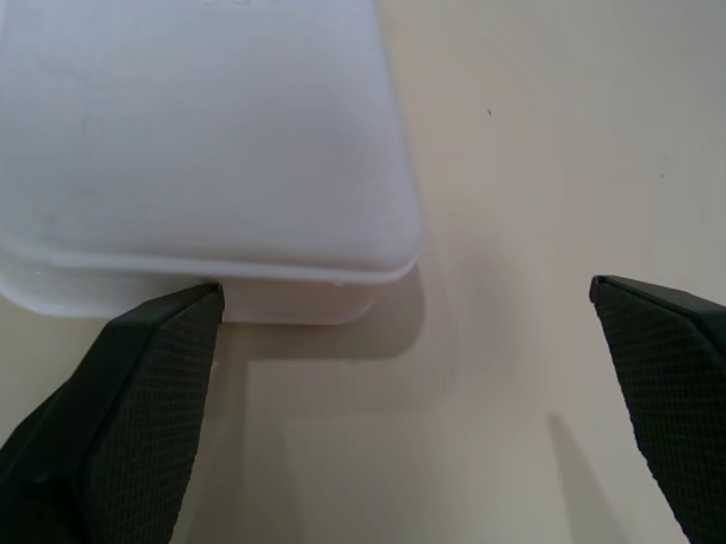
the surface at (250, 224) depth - 93 mm
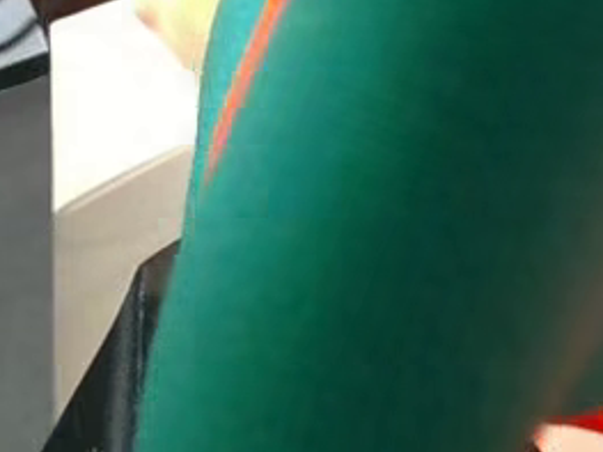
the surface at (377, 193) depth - 51 mm
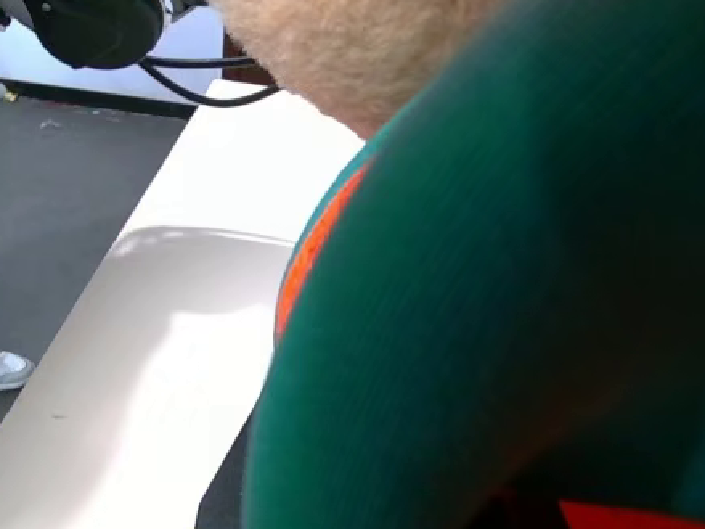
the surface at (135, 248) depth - 385 mm
